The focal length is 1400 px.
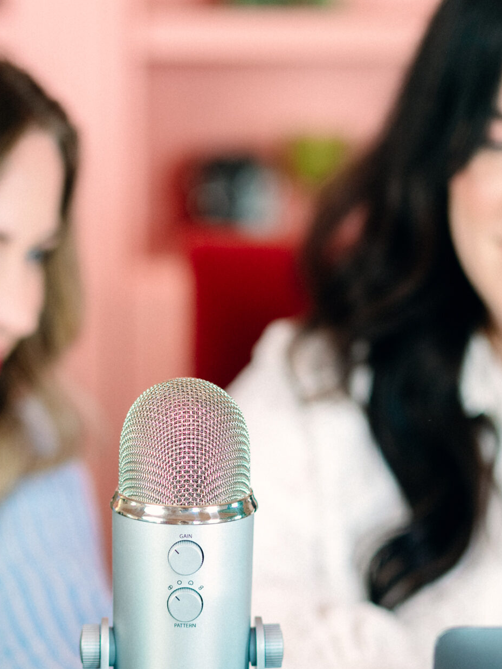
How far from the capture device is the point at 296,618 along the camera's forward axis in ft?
3.99

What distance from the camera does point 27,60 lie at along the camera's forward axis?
8.08 feet

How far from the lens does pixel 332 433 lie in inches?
57.6

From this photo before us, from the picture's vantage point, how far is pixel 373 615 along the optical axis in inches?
48.5

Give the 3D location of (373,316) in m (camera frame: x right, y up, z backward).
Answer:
(0.13, 0.02, -1.50)

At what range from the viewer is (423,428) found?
1.46 meters

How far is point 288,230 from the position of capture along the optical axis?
2.83 m

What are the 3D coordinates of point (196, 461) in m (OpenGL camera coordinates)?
(-0.03, -0.07, -0.76)

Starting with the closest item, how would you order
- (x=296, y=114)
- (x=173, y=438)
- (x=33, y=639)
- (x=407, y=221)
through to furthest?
(x=173, y=438), (x=33, y=639), (x=407, y=221), (x=296, y=114)

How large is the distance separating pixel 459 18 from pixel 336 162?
137 cm

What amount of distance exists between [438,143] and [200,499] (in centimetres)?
77

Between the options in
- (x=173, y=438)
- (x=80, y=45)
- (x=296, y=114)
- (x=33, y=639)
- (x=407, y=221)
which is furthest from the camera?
(x=296, y=114)

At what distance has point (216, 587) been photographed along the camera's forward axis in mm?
767

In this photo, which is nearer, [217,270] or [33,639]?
[33,639]

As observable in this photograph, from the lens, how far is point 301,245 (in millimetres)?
1638

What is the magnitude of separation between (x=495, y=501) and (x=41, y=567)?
0.48 meters

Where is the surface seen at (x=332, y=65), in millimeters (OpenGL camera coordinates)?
(163, 539, -2858)

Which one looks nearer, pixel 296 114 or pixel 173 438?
pixel 173 438

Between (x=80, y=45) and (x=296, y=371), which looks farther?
(x=80, y=45)

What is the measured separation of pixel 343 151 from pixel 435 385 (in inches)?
54.7

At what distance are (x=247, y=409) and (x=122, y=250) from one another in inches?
42.9

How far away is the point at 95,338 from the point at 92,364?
0.05m

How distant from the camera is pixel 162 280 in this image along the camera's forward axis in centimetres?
258
